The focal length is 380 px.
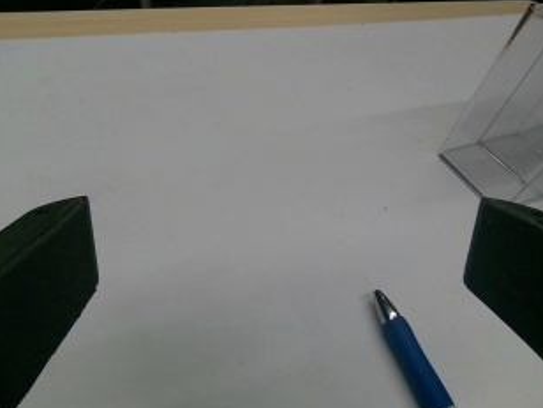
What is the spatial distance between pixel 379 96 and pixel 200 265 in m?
0.216

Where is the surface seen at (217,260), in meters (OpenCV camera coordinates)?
(-0.027, 0.029, 0.193)

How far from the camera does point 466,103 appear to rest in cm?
33.1

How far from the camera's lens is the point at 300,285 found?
0.626 feet

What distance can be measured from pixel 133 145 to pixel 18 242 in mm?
182

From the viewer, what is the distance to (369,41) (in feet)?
1.256

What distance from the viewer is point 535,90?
21.3 centimetres

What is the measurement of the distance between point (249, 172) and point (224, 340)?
0.350 feet

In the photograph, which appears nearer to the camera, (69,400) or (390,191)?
(69,400)

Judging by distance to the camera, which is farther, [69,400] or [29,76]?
[29,76]

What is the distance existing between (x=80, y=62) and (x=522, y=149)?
0.312 m

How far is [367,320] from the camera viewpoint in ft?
0.605

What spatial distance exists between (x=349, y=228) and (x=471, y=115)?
0.376 feet

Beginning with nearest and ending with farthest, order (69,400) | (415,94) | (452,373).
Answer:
1. (69,400)
2. (452,373)
3. (415,94)

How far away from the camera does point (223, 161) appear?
24.0 centimetres

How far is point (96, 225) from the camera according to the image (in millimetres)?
194

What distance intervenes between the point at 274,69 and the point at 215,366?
245mm

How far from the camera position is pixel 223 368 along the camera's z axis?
159 mm

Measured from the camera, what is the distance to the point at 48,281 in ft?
0.226

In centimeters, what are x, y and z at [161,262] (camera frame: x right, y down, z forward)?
(-5.5, 2.9, 18.7)

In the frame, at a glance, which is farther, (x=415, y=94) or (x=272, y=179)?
(x=415, y=94)

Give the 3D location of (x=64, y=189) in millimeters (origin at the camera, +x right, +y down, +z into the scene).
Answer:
(-114, -8, 206)

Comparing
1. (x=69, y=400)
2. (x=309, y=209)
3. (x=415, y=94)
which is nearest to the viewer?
(x=69, y=400)
